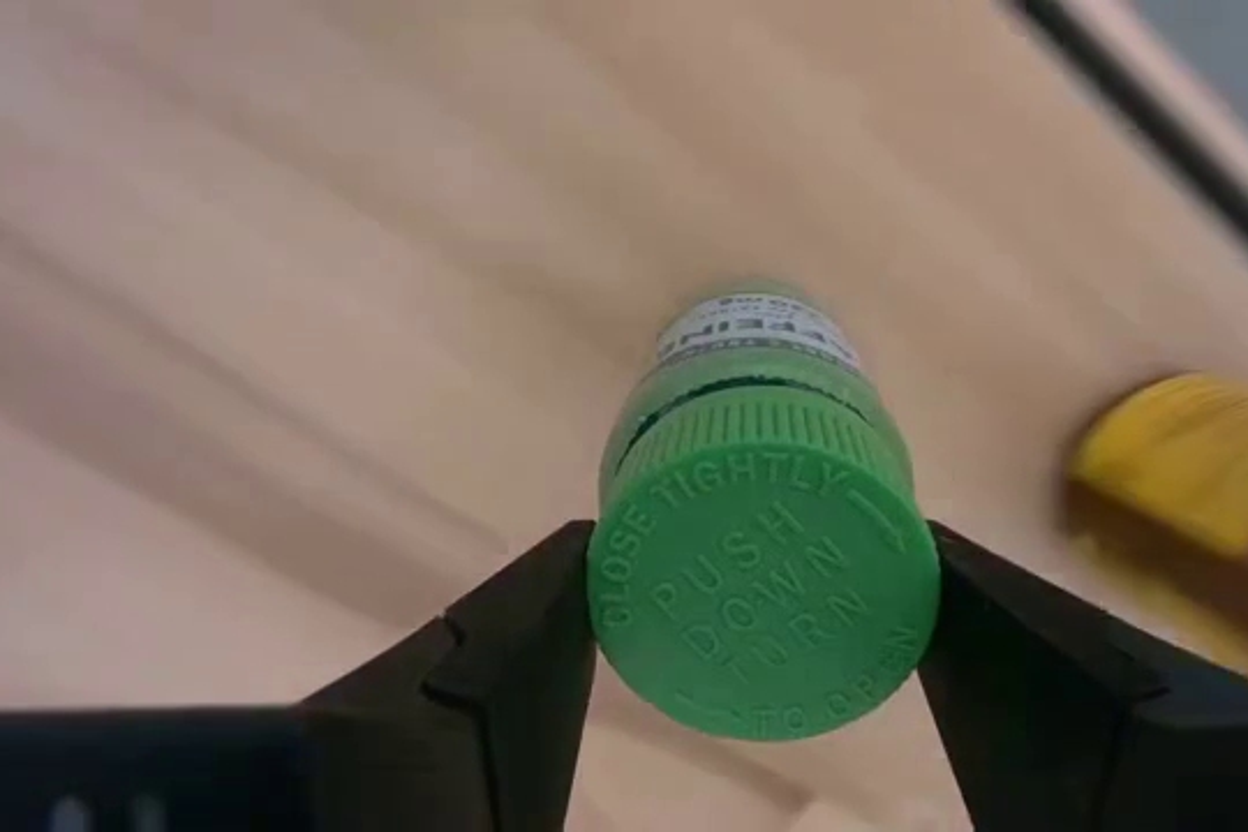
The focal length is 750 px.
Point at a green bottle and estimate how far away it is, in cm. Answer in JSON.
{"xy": [763, 585], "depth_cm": 8.8}
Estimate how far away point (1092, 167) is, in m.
0.208
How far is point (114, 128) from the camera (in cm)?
18.1
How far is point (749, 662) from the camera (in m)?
0.091
